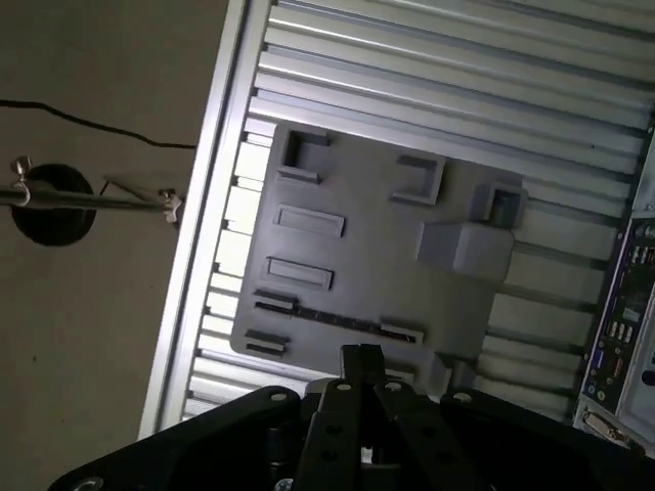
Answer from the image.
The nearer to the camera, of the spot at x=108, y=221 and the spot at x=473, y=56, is the spot at x=473, y=56.
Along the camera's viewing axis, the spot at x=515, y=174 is 13.7 inches out.
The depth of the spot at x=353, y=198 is 13.7 inches.
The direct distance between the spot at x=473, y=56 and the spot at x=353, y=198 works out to 6.3 inches.
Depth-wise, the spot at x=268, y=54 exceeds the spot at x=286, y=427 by 9.6 inches.
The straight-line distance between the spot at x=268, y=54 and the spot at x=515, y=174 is 9.4 inches.
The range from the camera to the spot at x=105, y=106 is 45.2 inches.
